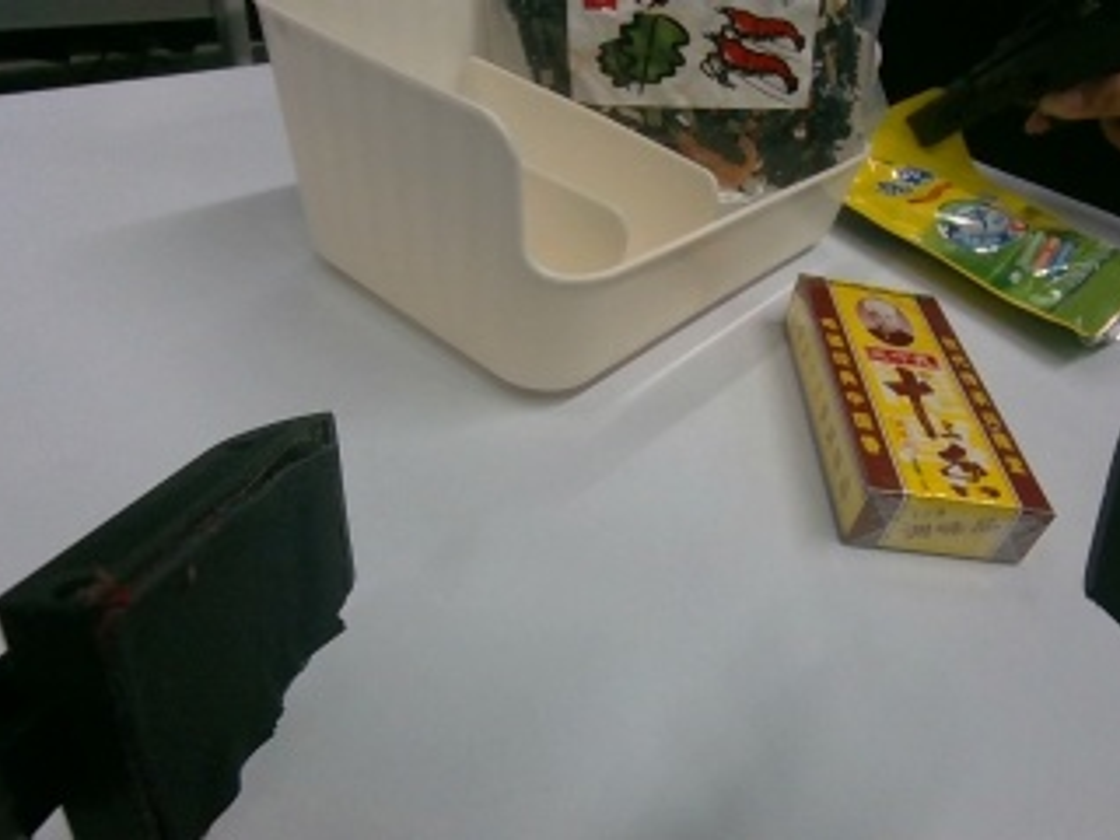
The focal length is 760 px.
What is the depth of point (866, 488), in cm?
21.4
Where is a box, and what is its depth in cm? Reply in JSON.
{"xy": [929, 477], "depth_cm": 21.9}
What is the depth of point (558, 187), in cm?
23.0
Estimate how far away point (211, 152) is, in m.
0.335
